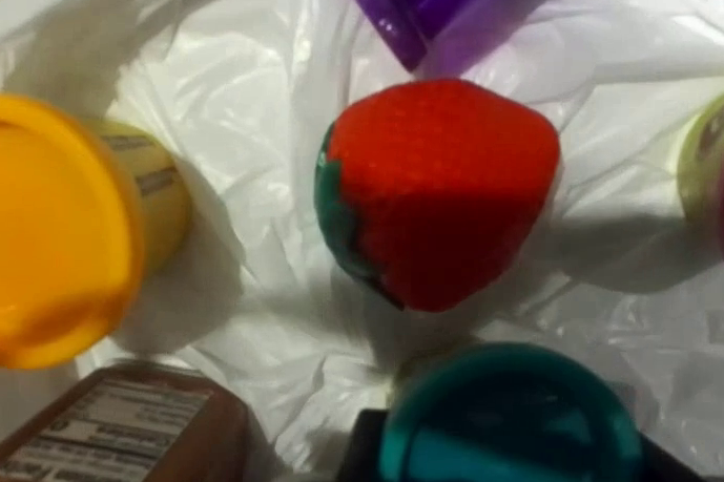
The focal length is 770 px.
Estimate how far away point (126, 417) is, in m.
0.17
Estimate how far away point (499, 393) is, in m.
0.15
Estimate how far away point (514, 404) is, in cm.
15.2
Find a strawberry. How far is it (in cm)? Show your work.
Position in the image: (447, 191)
Endpoints: (379, 294), (473, 84)
Span in pixels = sqrt((473 - 379)^2 + (294 - 84)^2) = 230 px
Physical span: about 4.5 cm
Distance from the camera = focal length * physical span / span in pixels = 770 * 4.5 / 230 = 15.1 cm
